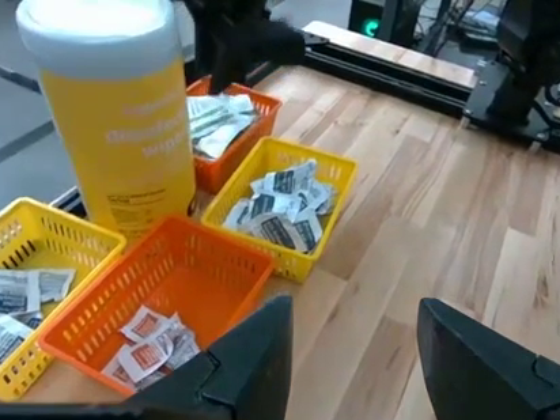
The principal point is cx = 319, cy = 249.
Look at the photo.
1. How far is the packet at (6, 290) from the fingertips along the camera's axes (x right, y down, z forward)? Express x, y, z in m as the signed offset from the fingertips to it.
(-0.273, 0.016, 0.258)
